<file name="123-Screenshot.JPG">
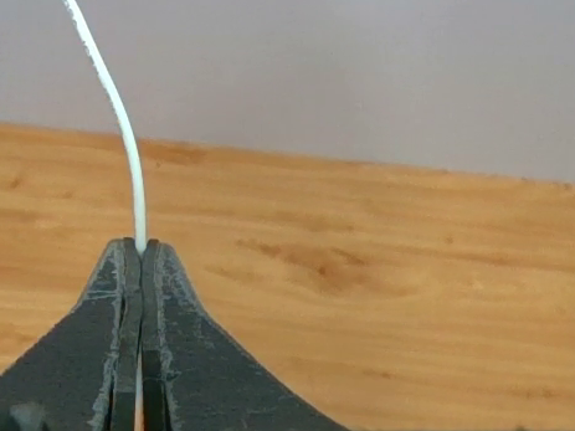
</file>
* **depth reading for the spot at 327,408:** 74.1 centimeters
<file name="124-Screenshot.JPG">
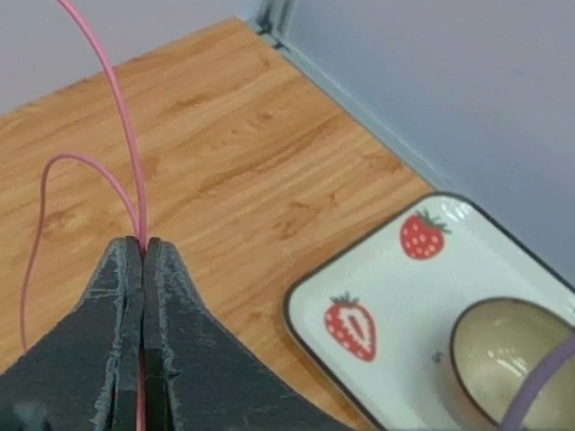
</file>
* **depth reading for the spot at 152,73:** 90.8 centimeters
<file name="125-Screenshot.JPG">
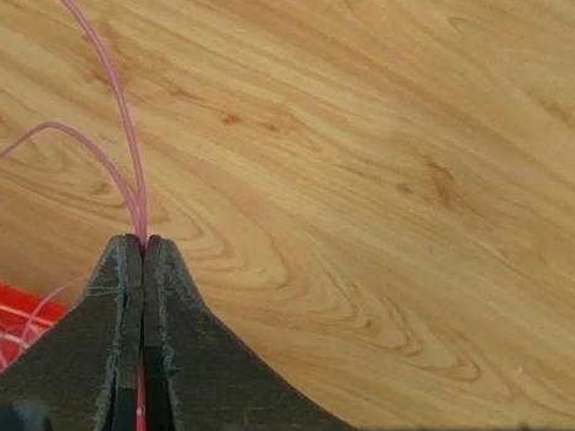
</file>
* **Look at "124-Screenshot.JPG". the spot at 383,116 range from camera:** 99.5 centimeters
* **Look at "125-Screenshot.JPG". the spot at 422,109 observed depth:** 45.0 centimeters
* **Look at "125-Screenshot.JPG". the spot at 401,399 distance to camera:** 40.4 centimeters
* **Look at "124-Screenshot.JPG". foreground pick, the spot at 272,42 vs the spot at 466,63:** the spot at 466,63
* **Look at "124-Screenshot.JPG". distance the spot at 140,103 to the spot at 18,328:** 30.5 centimeters
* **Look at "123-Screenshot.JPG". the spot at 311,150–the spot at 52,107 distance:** 29.3 centimeters
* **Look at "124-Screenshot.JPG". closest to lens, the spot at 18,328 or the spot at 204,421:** the spot at 204,421
